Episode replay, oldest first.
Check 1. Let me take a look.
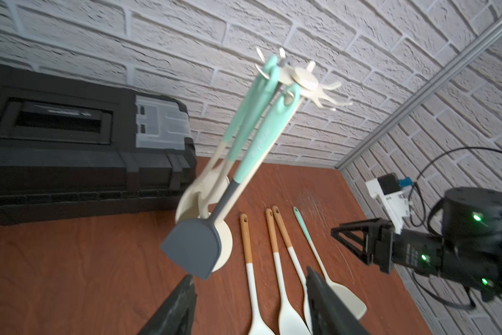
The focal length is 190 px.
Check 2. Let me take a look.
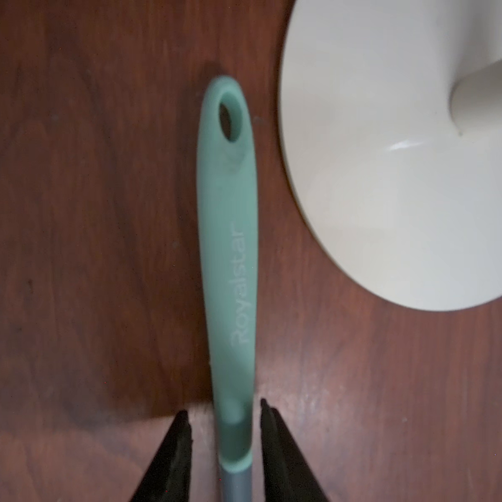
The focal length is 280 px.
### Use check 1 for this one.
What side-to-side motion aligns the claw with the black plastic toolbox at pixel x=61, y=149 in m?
Left: 0.274 metres.

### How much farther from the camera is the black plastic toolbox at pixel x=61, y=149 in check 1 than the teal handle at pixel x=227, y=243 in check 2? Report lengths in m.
0.185 metres.

